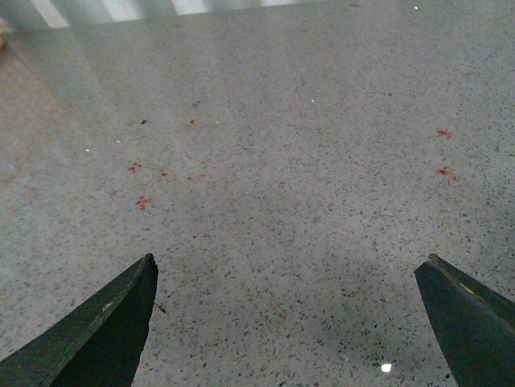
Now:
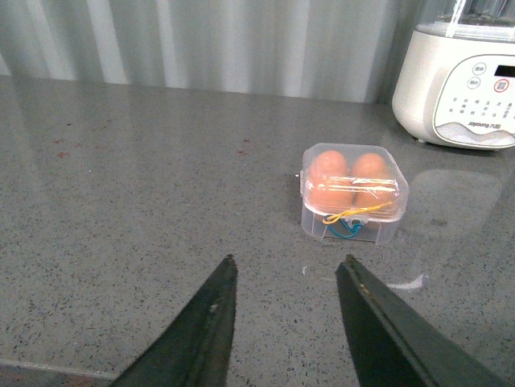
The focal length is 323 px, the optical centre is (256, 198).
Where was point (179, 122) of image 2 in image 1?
[303, 92]
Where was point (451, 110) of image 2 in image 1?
out of view
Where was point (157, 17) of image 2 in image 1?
out of view
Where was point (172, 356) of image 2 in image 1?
on the gripper
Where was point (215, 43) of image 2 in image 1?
out of view
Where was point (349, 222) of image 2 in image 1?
out of view
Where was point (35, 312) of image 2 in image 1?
out of view
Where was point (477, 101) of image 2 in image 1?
out of view
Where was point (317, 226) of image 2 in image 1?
out of view
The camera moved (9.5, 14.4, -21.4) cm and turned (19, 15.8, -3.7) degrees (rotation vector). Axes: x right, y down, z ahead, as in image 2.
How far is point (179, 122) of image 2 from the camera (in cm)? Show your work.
In image 1: (303, 92)
Lens distortion: small
Without the rotation = (303, 92) rotated by (-19, -15.8, 3.7) degrees = (216, 204)
Parallax in y = 204 − 122 = 82 px
Pixels from centre = 204 − 198 = 6 px
Depth = (focal length × move down − pixels from centre × move ahead) / parallax = (323 × 14.4 − 6 × (-21.4)) / 82 = (4651.2 − (-128.4)) / 82 = 4779.6 / 82 = 58.3 cm
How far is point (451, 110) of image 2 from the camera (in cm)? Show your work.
In image 1: out of view, so can't triangulate
Depth ≈ 47.5 cm
